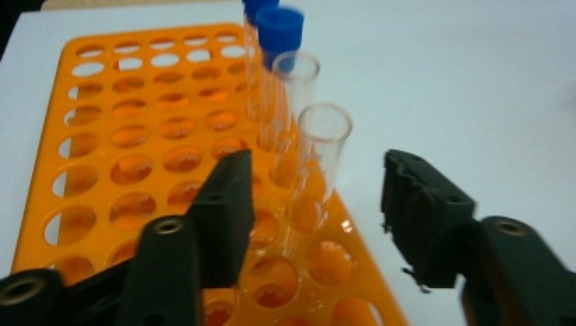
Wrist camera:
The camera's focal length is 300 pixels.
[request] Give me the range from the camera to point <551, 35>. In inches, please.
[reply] 14.8 inches
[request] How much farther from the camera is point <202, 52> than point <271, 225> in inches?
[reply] 3.7 inches
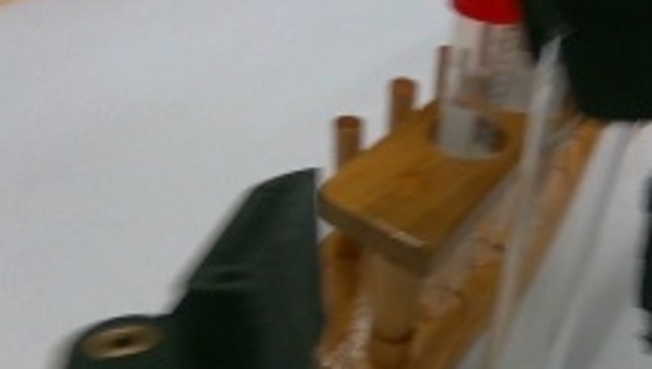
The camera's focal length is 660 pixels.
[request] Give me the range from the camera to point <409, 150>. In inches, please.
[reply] 7.0 inches
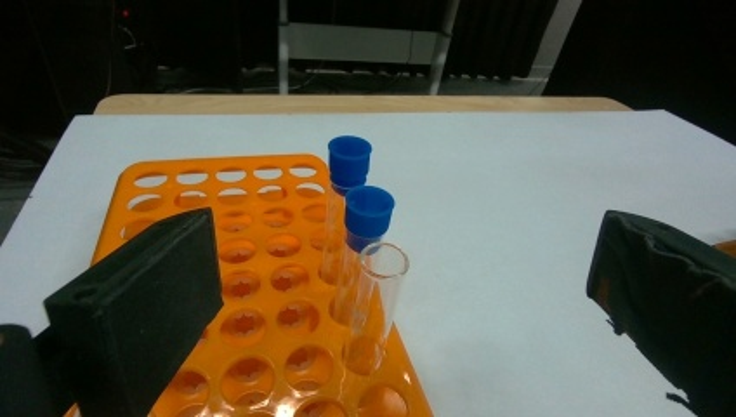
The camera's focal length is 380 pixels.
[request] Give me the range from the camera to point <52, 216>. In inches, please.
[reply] 10.0 inches
